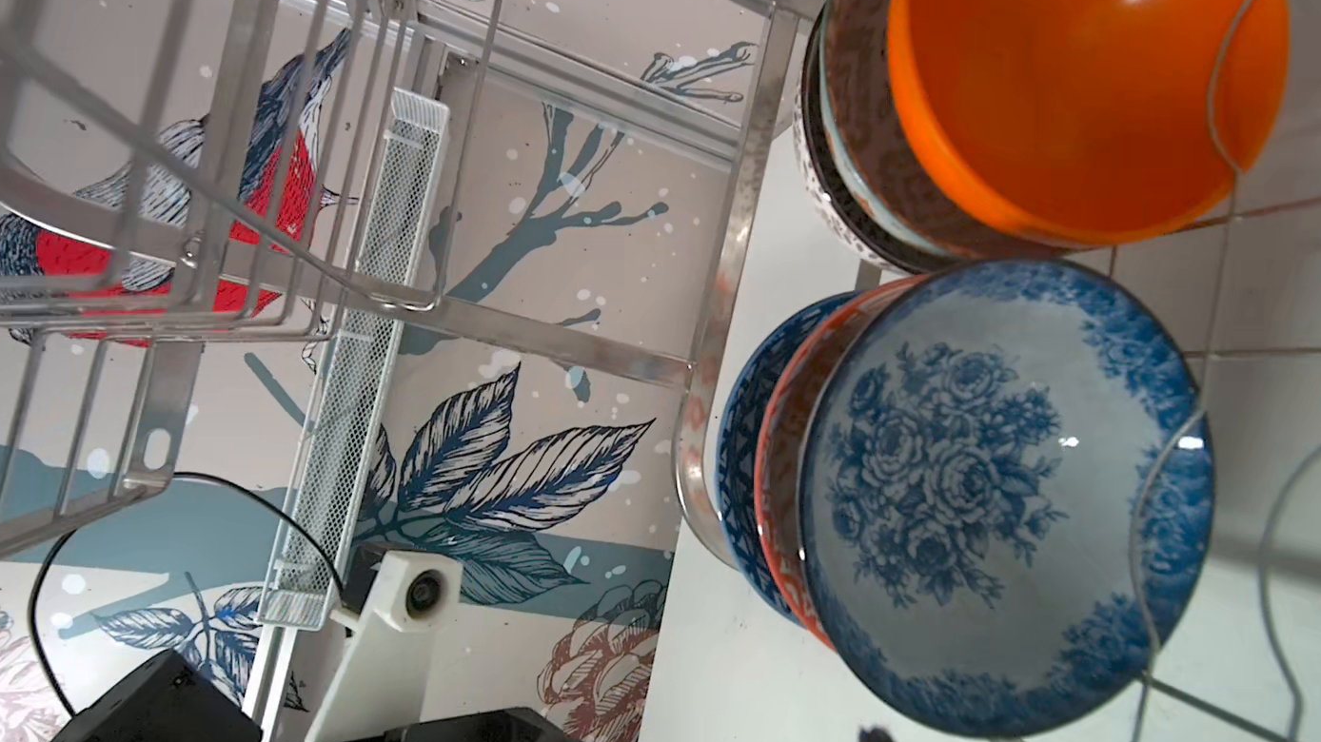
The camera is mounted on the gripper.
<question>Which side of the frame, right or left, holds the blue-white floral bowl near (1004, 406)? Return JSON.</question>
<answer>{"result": "right"}</answer>
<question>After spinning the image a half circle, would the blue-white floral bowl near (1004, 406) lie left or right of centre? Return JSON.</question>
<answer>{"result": "left"}</answer>
